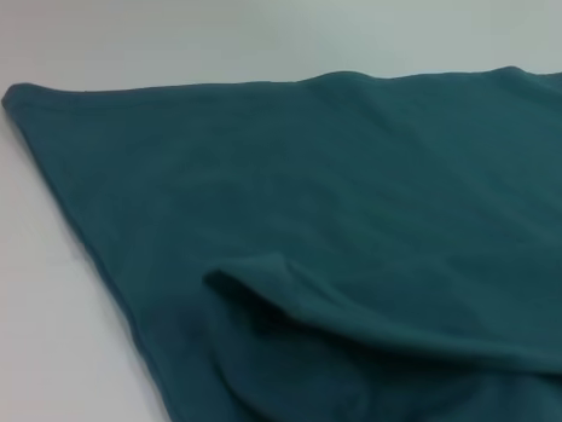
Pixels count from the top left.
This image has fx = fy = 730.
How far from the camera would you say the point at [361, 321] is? 31.6 centimetres
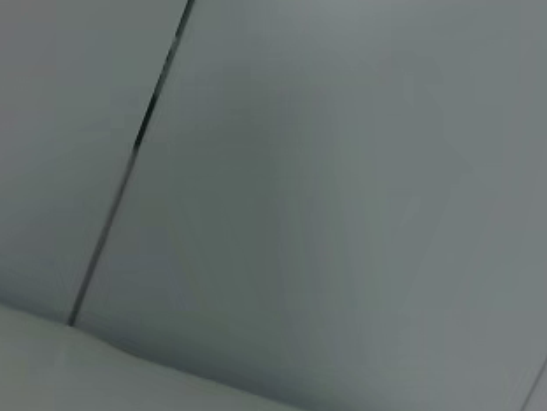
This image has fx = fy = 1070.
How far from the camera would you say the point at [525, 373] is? 94.1 centimetres
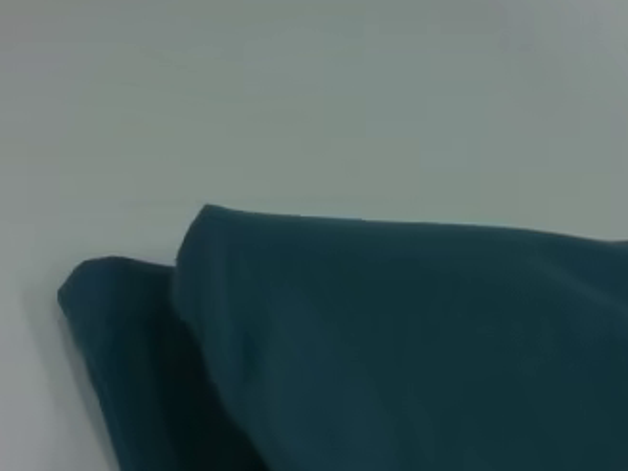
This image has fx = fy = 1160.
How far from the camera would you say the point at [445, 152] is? 44.6 centimetres
